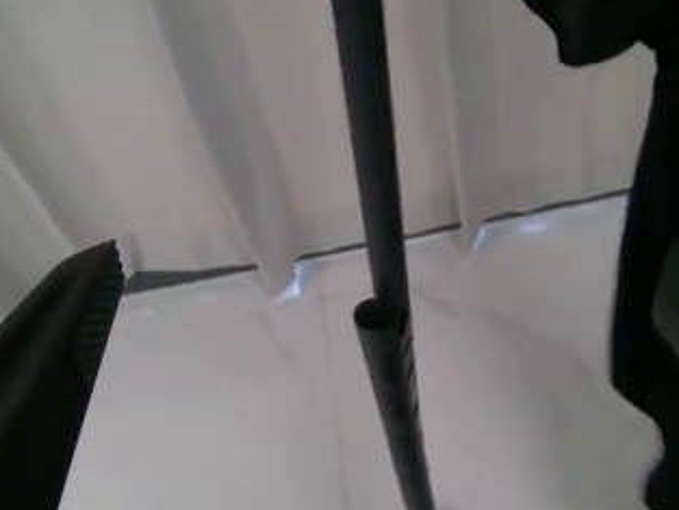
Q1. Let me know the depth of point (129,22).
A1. Around 107.5 cm.

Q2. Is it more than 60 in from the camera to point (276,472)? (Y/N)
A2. N.

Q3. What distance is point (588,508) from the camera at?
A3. Around 103.7 cm.

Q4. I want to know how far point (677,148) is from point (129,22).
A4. Around 84.8 cm.

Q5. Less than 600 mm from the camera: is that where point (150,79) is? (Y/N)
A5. N.

